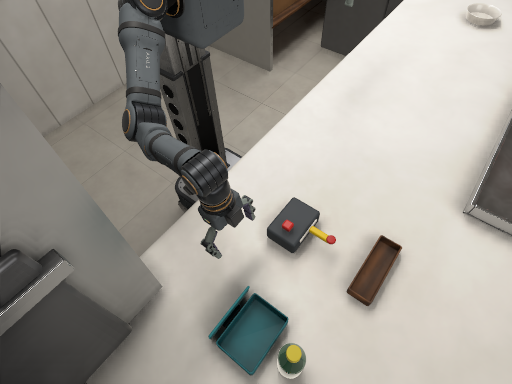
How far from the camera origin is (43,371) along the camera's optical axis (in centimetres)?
56.1

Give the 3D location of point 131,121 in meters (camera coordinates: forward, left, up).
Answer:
(0.743, 0.287, 0.162)

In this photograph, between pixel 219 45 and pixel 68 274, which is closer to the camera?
pixel 68 274

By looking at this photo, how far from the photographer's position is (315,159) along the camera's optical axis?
1033mm

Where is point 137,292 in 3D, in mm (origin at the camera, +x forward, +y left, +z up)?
(725, 267, -226)

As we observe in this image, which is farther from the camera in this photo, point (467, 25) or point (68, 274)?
point (467, 25)

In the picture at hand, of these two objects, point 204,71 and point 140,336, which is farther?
point 204,71

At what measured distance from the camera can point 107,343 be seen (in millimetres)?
688

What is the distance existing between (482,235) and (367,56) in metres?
0.852

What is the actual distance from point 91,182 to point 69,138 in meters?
0.499

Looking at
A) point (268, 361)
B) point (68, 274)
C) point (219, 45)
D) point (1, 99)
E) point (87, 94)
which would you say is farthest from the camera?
point (219, 45)

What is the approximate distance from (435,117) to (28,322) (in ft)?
4.090

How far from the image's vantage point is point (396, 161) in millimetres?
1017

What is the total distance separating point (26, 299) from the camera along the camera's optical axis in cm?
44.1

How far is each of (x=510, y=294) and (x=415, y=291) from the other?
0.726ft

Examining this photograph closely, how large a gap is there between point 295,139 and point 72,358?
0.837m

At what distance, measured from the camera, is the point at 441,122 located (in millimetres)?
1110

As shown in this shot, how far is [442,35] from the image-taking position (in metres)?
1.422

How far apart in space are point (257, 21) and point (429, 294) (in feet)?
7.648

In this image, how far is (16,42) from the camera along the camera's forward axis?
195.8 centimetres

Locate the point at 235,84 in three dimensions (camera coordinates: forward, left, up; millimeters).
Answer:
(2656, 169, 886)

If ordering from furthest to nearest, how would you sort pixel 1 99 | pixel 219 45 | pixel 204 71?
pixel 219 45
pixel 204 71
pixel 1 99

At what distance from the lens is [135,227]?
190.2cm
